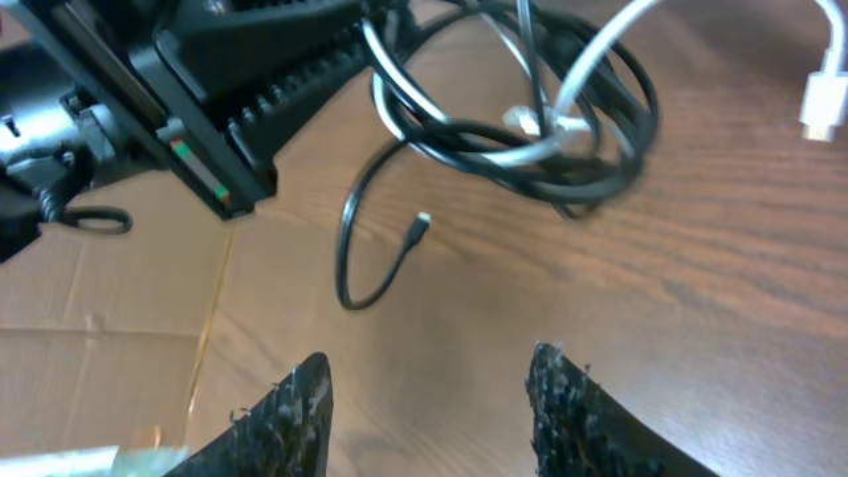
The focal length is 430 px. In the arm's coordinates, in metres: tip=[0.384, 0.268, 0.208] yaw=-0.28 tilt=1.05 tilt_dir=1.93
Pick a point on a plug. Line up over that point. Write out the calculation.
Plug: at (823, 110)
Spot straight below the gripper: (703, 391)
Offset right in the picture ≈ 0.081 m
Offset up in the picture ≈ 0.137 m
Picture right, in the arm's axes = (cos(yaw), sin(yaw)) = (cos(-0.28), sin(-0.28)) = (0.961, -0.276)
Picture up, in the arm's axes = (-sin(yaw), cos(yaw)) = (0.276, 0.961)
Move = offset right × picture right + offset up × picture up = 0.081 × (0.961, -0.276) + 0.137 × (0.276, 0.961) = (0.116, 0.109) m
New position = tip + move = (0.384, 0.268) + (0.116, 0.109) = (0.500, 0.377) m
Distance to move = √(0.116² + 0.109²) = 0.159 m
Already lined up (within 0.02 m)? 0.159 ≥ 0.02, so no
